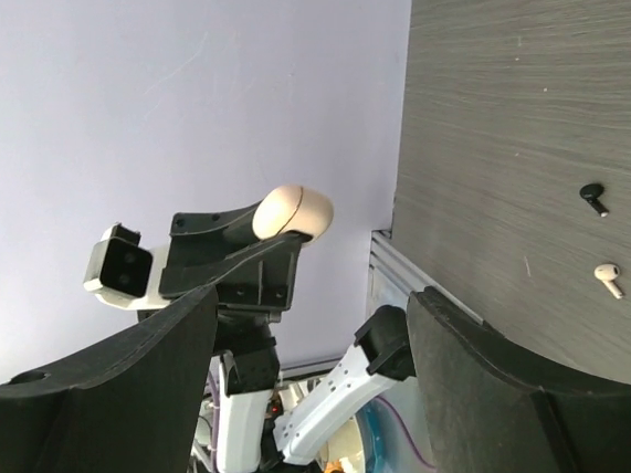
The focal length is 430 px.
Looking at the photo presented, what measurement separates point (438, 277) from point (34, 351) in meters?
0.68

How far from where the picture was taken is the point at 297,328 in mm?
882

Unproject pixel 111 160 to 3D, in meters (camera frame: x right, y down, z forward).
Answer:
(-0.310, -0.115, 0.656)

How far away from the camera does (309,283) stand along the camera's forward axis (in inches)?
33.54

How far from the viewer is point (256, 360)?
44.1 cm

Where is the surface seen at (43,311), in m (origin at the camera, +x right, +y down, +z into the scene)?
(-0.446, 0.122, 0.705)

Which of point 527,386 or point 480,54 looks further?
point 480,54

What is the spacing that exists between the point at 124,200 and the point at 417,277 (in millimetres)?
483

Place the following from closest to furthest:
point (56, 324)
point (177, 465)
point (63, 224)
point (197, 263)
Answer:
1. point (177, 465)
2. point (197, 263)
3. point (63, 224)
4. point (56, 324)

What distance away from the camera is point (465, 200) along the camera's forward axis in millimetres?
573

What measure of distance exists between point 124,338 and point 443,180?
57.6 centimetres

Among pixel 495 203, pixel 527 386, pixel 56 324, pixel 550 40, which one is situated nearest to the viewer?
pixel 527 386

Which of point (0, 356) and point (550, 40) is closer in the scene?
point (550, 40)

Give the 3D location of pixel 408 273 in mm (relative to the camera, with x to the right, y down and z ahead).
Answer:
(156, 62, 727)

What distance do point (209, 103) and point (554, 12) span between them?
0.47 meters

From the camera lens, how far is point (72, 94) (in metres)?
0.61

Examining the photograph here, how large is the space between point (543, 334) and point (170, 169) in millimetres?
570

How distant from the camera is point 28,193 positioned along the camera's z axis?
63.5 centimetres

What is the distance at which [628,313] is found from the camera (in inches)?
14.57

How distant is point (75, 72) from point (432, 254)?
57.6 centimetres

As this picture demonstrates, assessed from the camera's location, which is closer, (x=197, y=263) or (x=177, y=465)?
(x=177, y=465)

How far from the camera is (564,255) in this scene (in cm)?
43.0

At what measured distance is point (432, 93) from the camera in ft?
2.03
